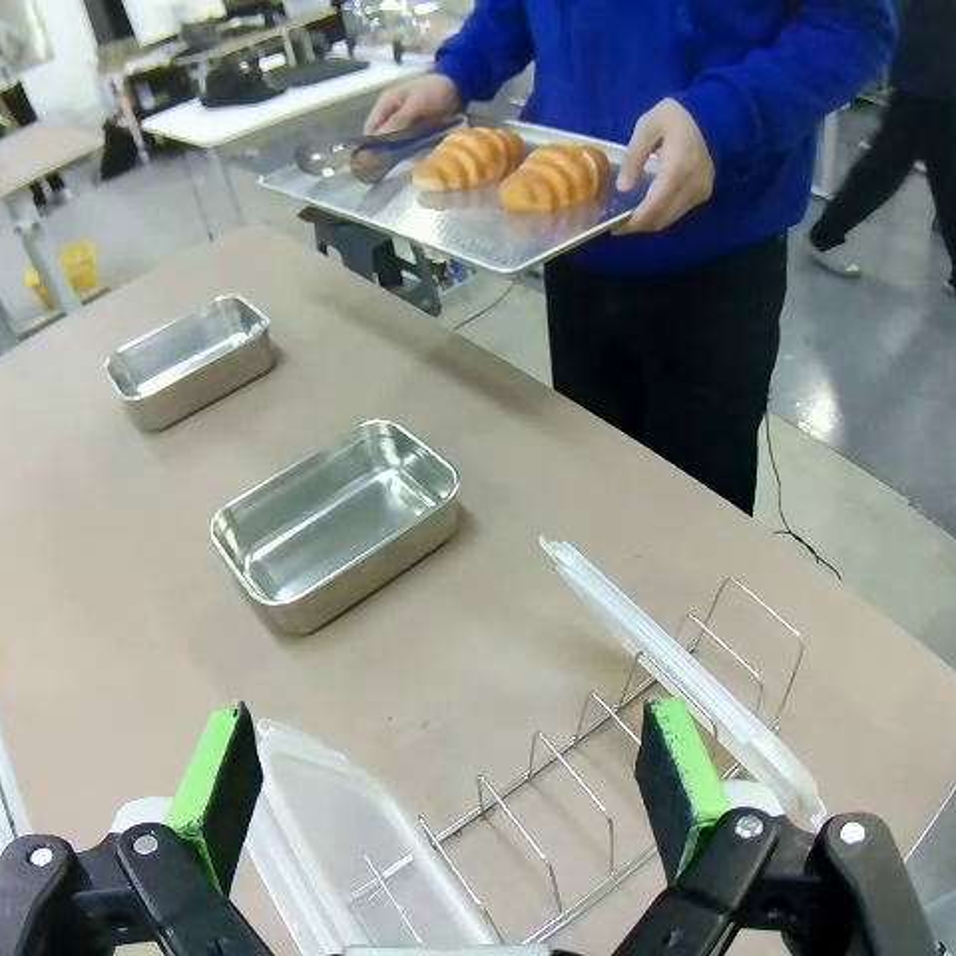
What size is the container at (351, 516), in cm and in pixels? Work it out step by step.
Real size ≈ 19.1 cm
Edge pixels: (242, 587), (437, 456)
Size in the image = √((437 - 242)² + (587 - 456)²) = 235 px
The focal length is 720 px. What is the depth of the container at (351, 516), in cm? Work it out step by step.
Depth = focal length × real size / size in the image = 720 × 19.1 / 235 = 58.5 cm
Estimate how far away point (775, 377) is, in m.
1.98
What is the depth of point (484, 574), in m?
0.56
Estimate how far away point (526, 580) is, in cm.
54.4
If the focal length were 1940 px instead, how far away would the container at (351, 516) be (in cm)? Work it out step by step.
Depth = focal length × real size / size in the image = 1940 × 19.1 / 235 = 157.7 cm
